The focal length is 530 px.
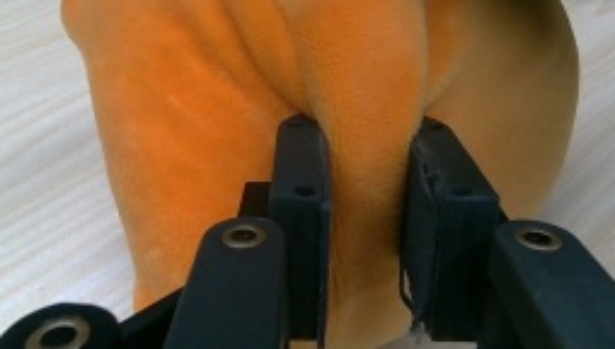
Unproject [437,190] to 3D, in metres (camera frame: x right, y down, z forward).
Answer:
(0.019, 0.002, 0.078)

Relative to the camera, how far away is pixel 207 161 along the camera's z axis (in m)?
0.106

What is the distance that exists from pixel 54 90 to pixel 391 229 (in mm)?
192

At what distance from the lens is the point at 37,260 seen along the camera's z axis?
182 mm

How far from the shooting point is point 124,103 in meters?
0.126

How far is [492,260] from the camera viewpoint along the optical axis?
74 millimetres

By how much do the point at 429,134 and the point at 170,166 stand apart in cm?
5.2

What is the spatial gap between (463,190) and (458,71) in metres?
0.038

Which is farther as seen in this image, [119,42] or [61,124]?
[61,124]

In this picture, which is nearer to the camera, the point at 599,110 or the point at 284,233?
the point at 284,233

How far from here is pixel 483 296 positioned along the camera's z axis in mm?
79

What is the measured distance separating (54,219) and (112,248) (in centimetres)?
2.7

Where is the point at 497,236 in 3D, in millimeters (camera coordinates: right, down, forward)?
(26, 8, 72)

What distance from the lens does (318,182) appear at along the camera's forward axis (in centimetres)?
8.0

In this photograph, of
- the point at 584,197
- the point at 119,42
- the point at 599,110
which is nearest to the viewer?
the point at 119,42

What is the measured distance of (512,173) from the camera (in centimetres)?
12.8

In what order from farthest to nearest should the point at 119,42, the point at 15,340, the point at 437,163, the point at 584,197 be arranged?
the point at 584,197, the point at 119,42, the point at 437,163, the point at 15,340

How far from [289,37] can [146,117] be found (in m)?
0.039

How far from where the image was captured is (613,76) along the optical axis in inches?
9.58

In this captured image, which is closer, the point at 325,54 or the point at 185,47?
the point at 325,54

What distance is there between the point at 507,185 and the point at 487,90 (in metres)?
0.028

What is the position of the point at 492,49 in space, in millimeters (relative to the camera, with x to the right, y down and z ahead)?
(40, -27, 112)

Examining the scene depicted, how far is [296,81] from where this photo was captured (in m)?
0.097
